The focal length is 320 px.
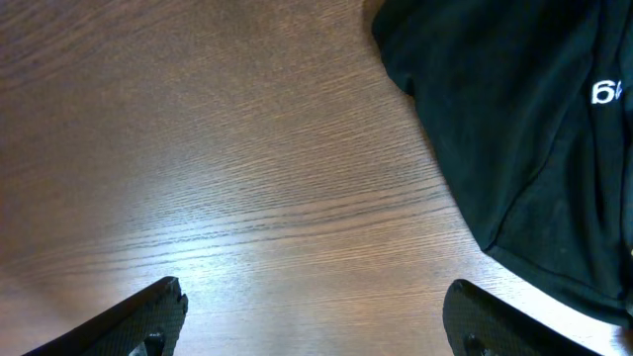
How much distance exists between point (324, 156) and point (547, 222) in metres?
0.14

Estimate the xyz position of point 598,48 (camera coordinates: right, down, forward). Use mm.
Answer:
(127, -57, 142)

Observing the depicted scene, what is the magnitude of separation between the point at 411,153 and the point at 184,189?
0.17 m

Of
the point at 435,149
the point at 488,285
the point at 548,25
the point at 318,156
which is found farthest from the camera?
the point at 488,285

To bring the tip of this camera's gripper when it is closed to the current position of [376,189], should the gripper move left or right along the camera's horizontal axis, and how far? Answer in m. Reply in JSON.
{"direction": "right", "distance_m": 0.042}

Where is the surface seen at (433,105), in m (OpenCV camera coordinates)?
(0.062, -0.037, 0.164)

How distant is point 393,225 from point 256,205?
99 mm

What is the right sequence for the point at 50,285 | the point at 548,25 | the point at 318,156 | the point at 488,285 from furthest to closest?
1. the point at 50,285
2. the point at 488,285
3. the point at 318,156
4. the point at 548,25

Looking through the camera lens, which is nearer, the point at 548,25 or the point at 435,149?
the point at 548,25

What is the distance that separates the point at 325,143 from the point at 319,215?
0.184ft

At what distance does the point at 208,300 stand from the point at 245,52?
0.757ft

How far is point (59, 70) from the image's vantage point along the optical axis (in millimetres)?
211

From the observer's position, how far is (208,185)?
0.774ft

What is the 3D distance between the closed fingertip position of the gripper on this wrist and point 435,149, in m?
0.12

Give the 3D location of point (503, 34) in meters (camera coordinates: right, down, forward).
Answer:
(0.090, -0.067, 0.150)

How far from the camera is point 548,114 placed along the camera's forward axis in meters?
0.16

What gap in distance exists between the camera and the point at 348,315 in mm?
280

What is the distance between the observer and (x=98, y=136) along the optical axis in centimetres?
23.2

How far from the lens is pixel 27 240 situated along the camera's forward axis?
30.8 cm

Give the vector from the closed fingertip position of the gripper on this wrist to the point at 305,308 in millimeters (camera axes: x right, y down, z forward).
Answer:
(-7, 81, 190)

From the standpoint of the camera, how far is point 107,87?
211 millimetres

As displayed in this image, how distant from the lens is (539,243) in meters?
0.20

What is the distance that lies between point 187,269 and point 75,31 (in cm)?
19.8

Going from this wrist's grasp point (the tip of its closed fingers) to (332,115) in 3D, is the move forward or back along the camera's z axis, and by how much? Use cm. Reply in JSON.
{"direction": "forward", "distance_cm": 9.9}

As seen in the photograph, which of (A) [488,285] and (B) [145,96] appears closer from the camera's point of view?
(B) [145,96]

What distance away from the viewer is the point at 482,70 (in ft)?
0.52

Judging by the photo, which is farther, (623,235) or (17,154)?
(17,154)
